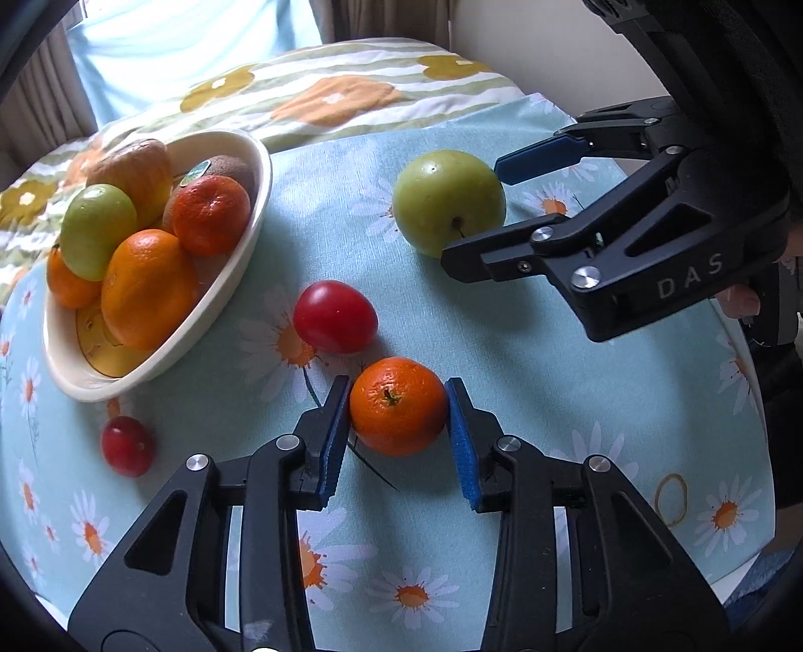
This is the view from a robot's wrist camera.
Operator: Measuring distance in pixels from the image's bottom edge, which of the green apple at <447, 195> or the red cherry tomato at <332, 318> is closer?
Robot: The red cherry tomato.
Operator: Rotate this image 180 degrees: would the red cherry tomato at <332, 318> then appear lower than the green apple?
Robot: No.
